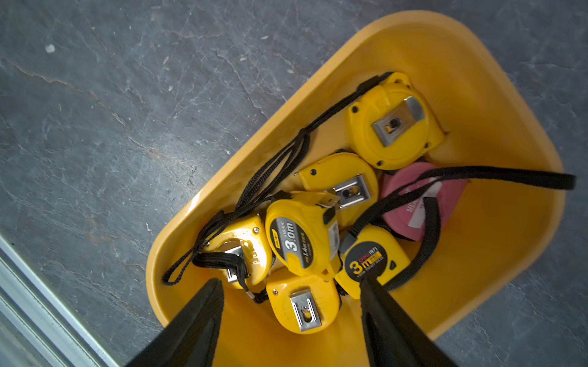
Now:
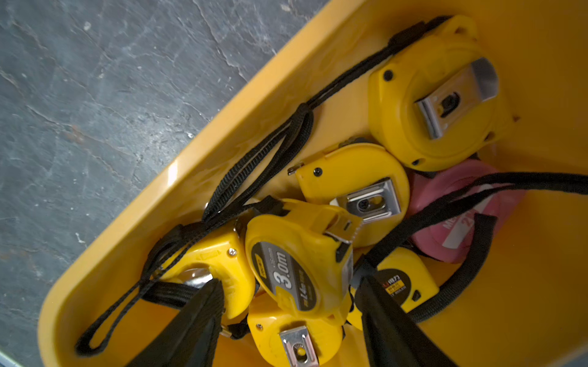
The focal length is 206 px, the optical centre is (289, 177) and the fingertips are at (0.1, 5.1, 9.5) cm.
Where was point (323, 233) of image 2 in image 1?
[315, 204]
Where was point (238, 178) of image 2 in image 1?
[260, 180]
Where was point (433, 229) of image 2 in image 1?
[399, 212]
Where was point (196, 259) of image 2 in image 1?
[232, 235]
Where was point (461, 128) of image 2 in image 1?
[404, 140]
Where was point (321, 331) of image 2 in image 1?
[321, 296]
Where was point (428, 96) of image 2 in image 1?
[379, 120]
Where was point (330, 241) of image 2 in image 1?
[319, 208]
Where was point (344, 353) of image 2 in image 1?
[342, 319]
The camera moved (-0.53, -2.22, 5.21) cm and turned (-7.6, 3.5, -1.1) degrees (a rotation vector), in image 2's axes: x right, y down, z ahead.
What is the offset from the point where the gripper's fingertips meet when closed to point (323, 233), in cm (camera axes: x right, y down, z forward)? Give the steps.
In image 1: (315, 204)
Lens distortion: small
Without the rotation = (315, 204) rotated by (7.6, -3.5, 1.1) degrees = (302, 177)
Parallax in y = 177 − 233 = -56 px
Pixels from centre = 177 − 177 = 0 px
Depth = (focal length × move down − pixels from centre × move ahead) ÷ parallax = (206 × (-2.22) − 0 × 5.21) ÷ (-56) = (-457.32 − 0) ÷ (-56) = -457.32 ÷ (-56) = 8.2 cm
Right of the camera = (x − centre x) × depth ÷ focal length = (323 − 289) × 8.2 ÷ 206 = 1.4 cm
Down from the camera = (y − centre y) × depth ÷ focal length = (233 − 177) × 8.2 ÷ 206 = 2.2 cm
From the fingertips = (right, down, depth) − fingertips = (1.4, 2.2, 8.2) − (0.1, 5.1, 9.5) = (1.3, -2.9, -1.3) cm
Is that point where the fingertips would close? no
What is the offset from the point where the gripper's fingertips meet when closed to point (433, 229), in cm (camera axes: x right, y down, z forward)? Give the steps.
In image 1: (399, 212)
Lens distortion: small
Without the rotation = (399, 212) rotated by (7.6, -3.5, 1.1) degrees = (382, 186)
Parallax in x = 382 − 433 = -51 px
Pixels from centre = 382 − 289 = 93 px
Depth = (focal length × move right − pixels from centre × move ahead) ÷ parallax = (206 × (-0.53) − 93 × 5.21) ÷ (-51) = (-109.18 − 484.53) ÷ (-51) = -593.71 ÷ (-51) = 11.6 cm
Right of the camera ≈ 8.1 cm
Down from the camera ≈ 2.7 cm
From the fingertips = (right, down, depth) − fingertips = (8.1, 2.7, 11.6) − (0.1, 5.1, 9.5) = (8.0, -2.4, 2.1) cm
Is that point where the fingertips would close? no
